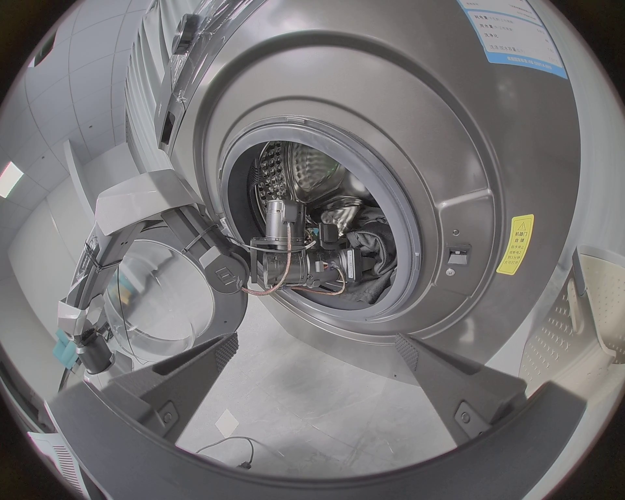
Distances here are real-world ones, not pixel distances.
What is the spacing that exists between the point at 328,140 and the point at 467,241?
137 millimetres

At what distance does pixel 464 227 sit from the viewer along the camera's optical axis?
0.10 meters

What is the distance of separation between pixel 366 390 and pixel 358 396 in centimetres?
2.9

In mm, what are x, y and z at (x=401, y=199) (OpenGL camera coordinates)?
(68, 38, -116)

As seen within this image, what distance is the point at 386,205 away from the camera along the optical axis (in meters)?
0.13

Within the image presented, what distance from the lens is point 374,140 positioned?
0.341 ft

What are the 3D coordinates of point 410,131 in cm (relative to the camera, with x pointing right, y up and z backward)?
(6.4, 7.6, -8.6)

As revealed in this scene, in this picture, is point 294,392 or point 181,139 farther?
point 294,392

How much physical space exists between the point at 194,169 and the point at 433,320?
44.6cm

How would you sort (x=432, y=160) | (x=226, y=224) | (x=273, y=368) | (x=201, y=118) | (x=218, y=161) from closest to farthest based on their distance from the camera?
(x=432, y=160), (x=201, y=118), (x=218, y=161), (x=226, y=224), (x=273, y=368)

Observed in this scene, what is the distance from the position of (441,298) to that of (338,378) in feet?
1.56

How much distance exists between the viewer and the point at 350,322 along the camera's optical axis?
295mm

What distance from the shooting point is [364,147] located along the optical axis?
0.11 metres

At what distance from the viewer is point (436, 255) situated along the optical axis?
12.9 cm

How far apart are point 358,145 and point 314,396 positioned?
0.63m

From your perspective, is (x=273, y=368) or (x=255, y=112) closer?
(x=255, y=112)

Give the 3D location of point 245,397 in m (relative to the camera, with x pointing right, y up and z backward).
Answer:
(-0.249, -0.553, -0.477)

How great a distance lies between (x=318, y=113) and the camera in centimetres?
11.1

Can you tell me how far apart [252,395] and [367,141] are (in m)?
0.77

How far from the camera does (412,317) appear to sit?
0.631ft

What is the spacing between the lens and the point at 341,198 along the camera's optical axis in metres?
0.47

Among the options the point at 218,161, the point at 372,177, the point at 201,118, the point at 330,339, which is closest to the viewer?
the point at 372,177

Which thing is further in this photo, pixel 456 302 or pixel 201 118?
pixel 201 118
